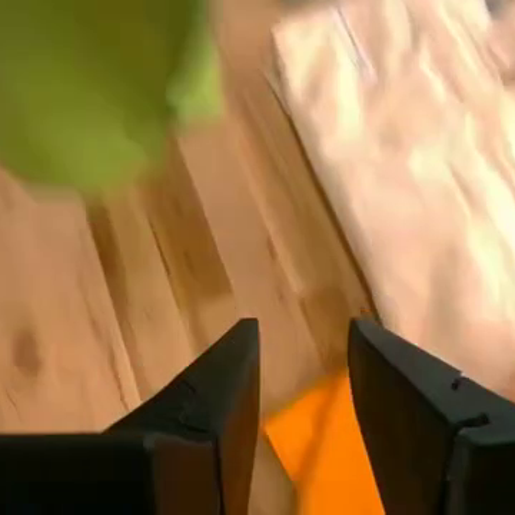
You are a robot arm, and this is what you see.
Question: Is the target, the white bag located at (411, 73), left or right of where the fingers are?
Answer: right

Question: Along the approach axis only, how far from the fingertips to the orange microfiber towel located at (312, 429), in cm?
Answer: 16.6

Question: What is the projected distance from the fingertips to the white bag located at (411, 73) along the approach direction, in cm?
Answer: 32.4

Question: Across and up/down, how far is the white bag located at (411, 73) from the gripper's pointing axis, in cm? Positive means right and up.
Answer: 11.0, 6.5

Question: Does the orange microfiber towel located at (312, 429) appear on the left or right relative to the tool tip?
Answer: right

